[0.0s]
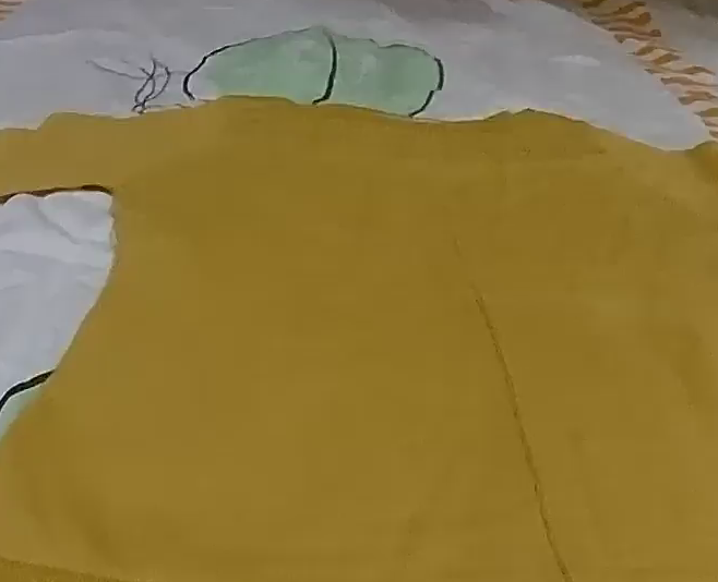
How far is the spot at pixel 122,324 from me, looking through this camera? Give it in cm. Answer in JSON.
{"value_cm": 38.5}
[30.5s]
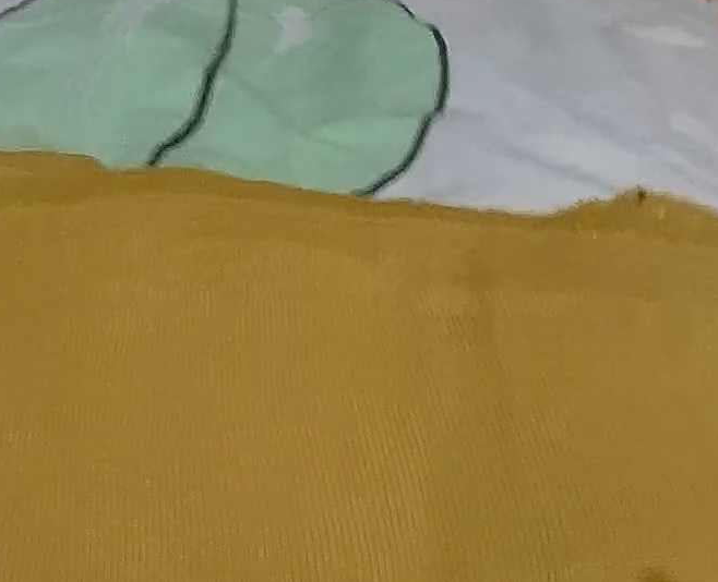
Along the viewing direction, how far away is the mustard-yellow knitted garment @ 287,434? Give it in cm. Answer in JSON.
{"value_cm": 19.2}
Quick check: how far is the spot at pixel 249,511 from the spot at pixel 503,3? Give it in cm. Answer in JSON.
{"value_cm": 38.1}
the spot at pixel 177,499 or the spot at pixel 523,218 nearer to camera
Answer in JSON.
{"value": "spot at pixel 177,499"}
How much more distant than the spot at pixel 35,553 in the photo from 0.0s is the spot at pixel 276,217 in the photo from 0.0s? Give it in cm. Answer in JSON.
{"value_cm": 23.6}
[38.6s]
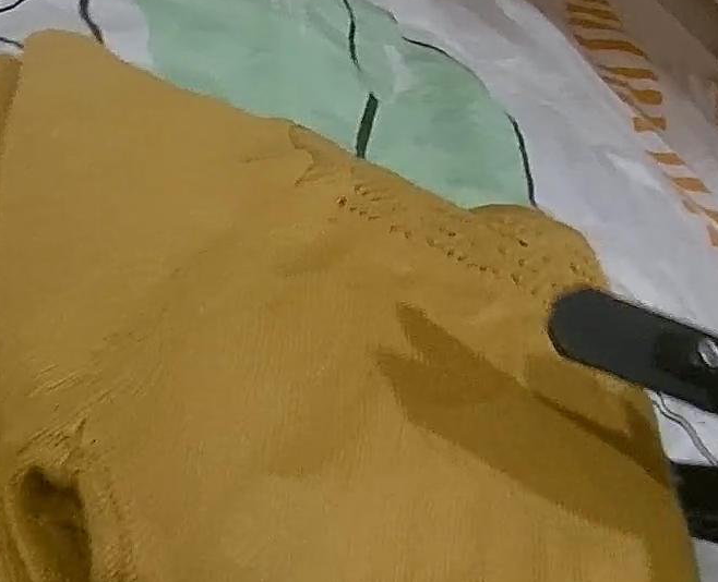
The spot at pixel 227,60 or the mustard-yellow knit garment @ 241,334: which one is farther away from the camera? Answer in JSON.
{"value": "spot at pixel 227,60"}
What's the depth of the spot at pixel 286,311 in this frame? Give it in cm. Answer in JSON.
{"value_cm": 18.6}
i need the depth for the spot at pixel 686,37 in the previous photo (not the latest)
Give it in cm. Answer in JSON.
{"value_cm": 49.0}
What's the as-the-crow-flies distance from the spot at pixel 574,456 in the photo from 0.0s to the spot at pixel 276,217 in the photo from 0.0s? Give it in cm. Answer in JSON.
{"value_cm": 24.1}
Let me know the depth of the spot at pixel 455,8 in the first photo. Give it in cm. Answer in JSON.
{"value_cm": 100.6}
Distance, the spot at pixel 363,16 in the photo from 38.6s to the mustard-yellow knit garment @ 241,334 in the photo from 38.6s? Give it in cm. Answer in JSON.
{"value_cm": 32.9}
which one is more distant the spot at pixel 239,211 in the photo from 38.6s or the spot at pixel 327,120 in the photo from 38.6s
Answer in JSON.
{"value": "spot at pixel 327,120 in the photo from 38.6s"}
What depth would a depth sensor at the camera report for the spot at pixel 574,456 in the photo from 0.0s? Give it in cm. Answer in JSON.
{"value_cm": 32.9}
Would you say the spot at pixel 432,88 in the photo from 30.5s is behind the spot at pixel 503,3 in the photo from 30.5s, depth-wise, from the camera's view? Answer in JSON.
{"value": false}
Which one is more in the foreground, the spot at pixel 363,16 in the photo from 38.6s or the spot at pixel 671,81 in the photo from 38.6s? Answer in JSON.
{"value": "spot at pixel 363,16 in the photo from 38.6s"}
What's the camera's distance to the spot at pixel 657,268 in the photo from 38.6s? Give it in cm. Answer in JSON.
{"value_cm": 46.4}
